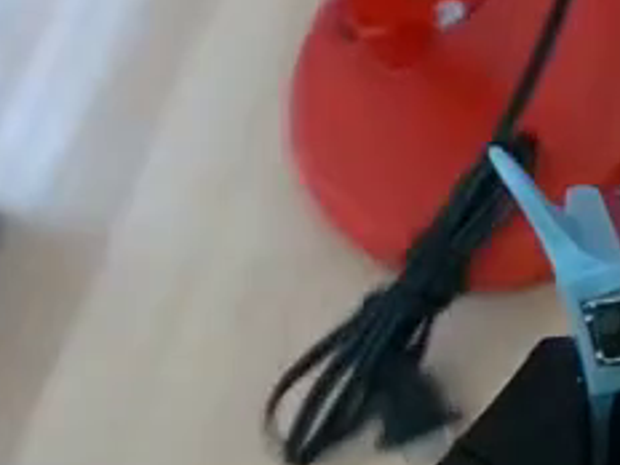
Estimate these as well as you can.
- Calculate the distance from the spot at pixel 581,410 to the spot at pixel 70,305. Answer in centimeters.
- 31 cm
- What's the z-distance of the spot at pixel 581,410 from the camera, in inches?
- 3 in
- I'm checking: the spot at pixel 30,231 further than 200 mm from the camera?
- yes
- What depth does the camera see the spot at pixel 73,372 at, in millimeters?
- 354 mm
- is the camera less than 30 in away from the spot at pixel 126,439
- yes
